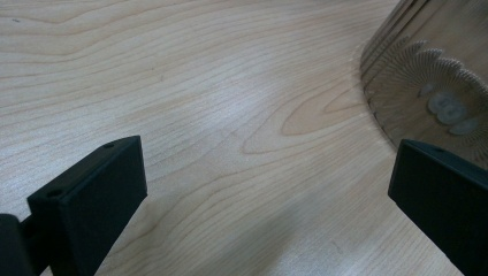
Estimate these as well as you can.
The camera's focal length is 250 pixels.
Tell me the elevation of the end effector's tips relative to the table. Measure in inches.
0.8 in

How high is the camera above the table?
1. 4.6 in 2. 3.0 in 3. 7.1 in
1

